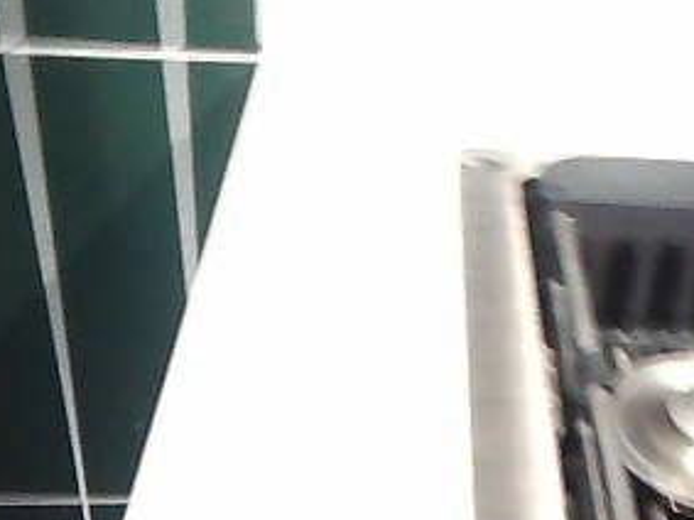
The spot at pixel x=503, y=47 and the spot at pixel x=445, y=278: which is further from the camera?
The spot at pixel x=503, y=47

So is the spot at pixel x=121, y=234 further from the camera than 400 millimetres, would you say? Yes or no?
Yes

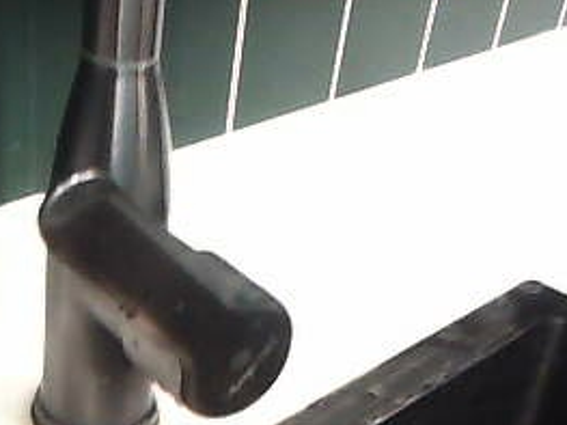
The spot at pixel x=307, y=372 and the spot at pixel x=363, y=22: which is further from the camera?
The spot at pixel x=363, y=22

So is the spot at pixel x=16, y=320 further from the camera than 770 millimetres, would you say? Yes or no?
No

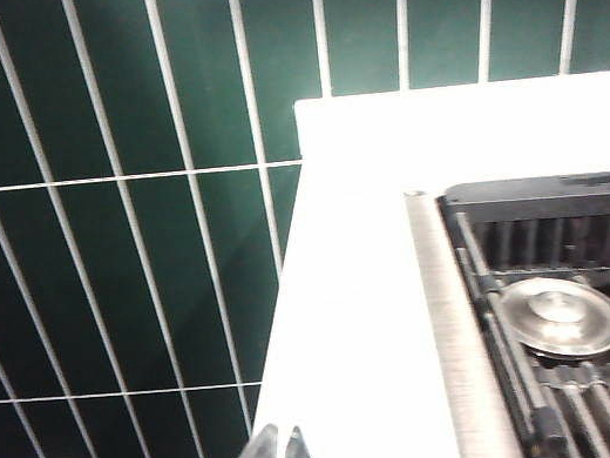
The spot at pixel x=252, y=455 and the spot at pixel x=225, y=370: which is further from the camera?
The spot at pixel x=225, y=370

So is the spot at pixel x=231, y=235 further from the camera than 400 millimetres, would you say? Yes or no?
Yes

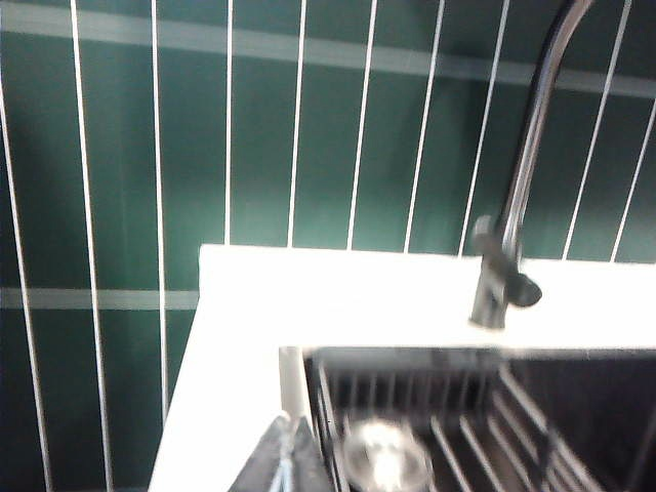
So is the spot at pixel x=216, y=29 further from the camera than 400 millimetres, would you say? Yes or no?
Yes

